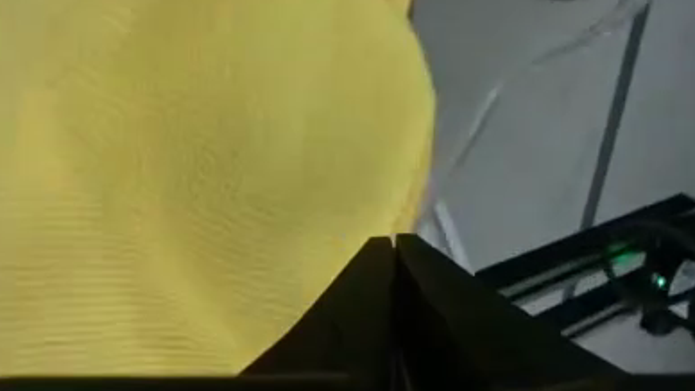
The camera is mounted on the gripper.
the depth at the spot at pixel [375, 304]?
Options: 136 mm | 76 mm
76 mm

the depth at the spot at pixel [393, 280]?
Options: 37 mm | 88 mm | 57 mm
88 mm

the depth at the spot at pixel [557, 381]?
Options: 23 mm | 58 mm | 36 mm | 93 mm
58 mm

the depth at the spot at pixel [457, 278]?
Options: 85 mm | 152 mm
85 mm

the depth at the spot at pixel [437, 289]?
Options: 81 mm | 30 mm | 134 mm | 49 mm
81 mm

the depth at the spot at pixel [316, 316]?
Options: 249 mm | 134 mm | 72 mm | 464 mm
72 mm

